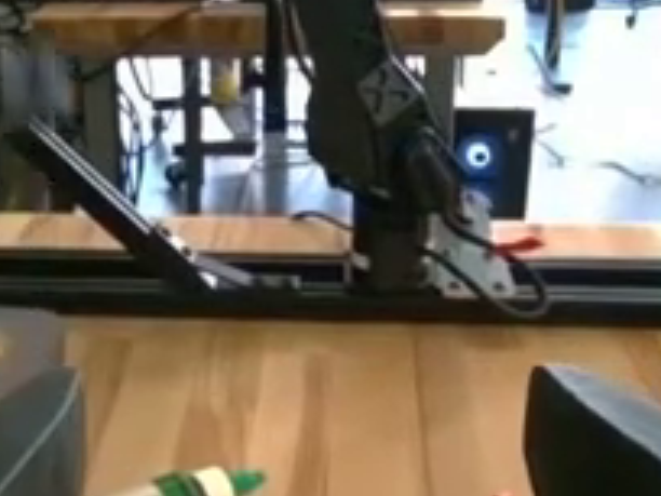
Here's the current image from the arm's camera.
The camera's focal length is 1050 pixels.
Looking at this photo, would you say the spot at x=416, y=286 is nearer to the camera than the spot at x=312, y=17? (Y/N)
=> N
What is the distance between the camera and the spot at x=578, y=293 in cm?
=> around 75.4 centimeters
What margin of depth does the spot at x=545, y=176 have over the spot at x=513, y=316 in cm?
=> around 255.8 centimeters
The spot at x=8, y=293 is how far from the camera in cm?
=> around 75.1 centimeters
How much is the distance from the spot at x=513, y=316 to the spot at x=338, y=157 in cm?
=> around 16.4 centimeters
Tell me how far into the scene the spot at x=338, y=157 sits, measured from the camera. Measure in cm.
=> around 69.5 centimeters
